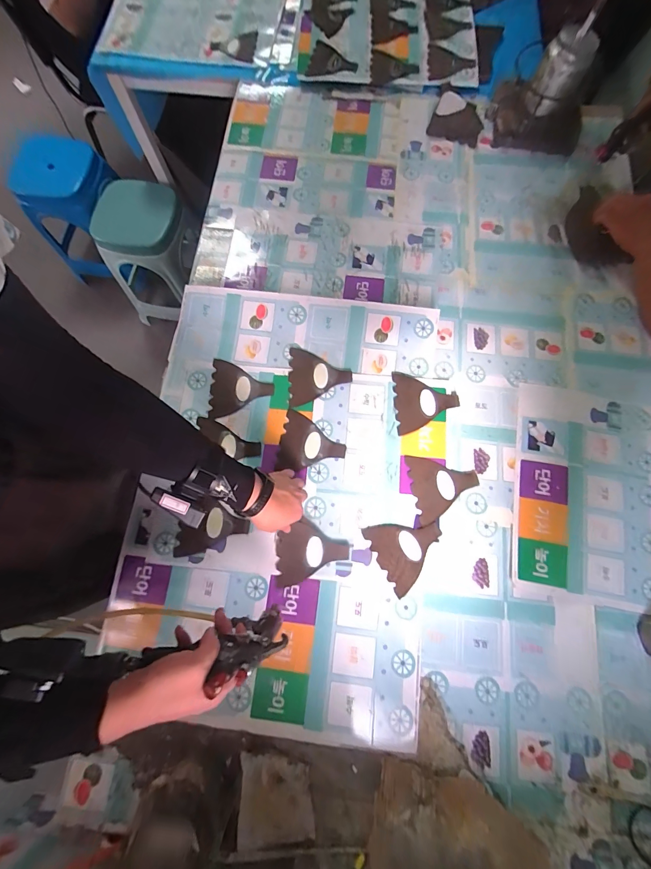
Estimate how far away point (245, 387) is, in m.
0.65
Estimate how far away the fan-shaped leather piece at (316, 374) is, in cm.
65.3
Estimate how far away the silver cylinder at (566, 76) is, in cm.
69.0
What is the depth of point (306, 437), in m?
0.63
